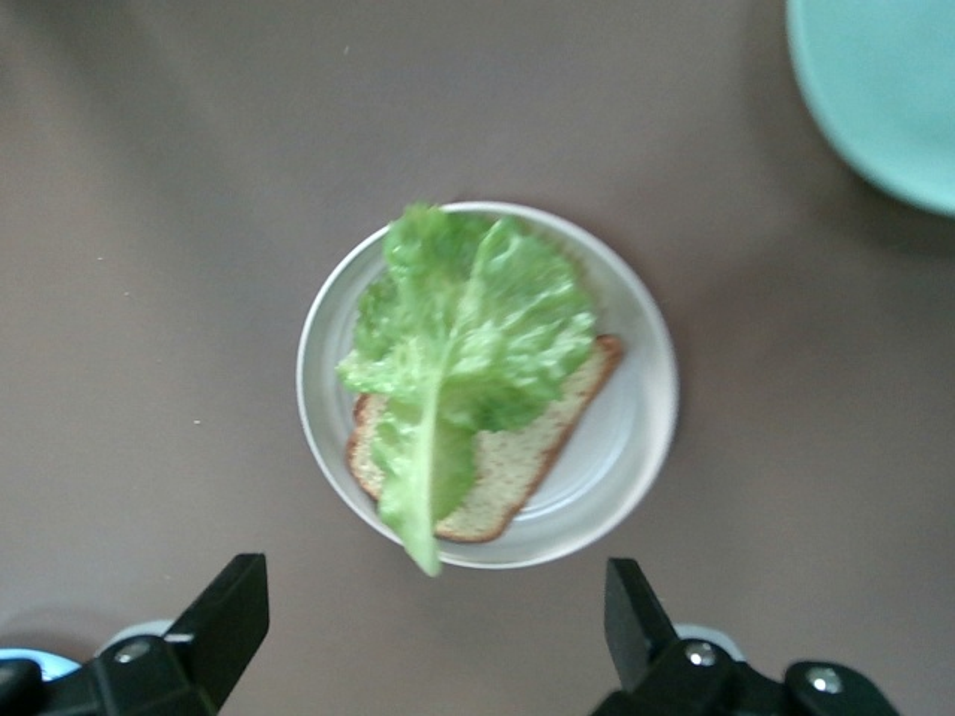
The side of the gripper that the mint-green plate seen at [873, 60] is on is the right.
I can touch the lettuce leaf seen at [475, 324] with my fingertips by moving 0.9cm right, 6.3cm up and 12.1cm forward.
To line the gripper up with the mint-green plate seen at [873, 60] in its own frame, it must move 18.0cm up.
Depth-wise, along the approach, the mint-green plate seen at [873, 60] lies in front of the fingers by 10.7cm.
